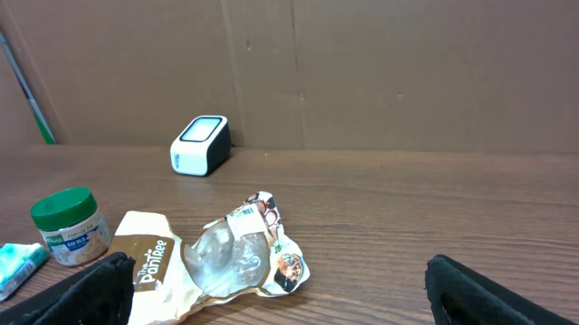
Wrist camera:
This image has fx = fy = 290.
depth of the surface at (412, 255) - 33.9 cm
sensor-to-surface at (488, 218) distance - 38.1 cm
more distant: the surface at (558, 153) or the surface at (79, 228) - the surface at (558, 153)
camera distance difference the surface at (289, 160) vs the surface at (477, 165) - 10.4 cm
